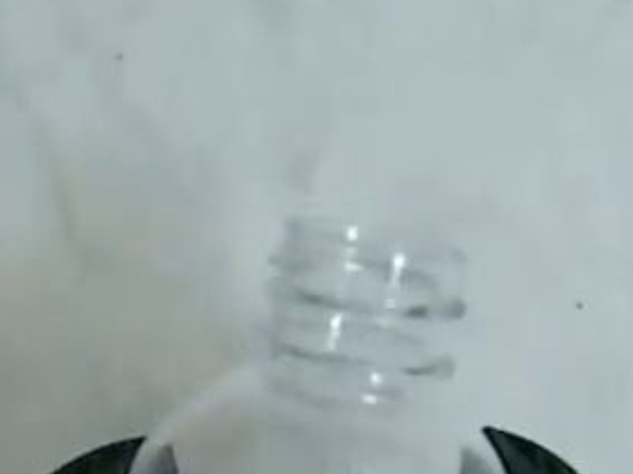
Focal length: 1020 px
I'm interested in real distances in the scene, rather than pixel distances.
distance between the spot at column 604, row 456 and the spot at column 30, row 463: 9.2 cm.
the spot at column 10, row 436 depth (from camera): 16.1 cm.
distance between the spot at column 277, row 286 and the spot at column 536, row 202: 4.5 cm.
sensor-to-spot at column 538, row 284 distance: 16.6 cm.
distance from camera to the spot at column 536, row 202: 16.9 cm.
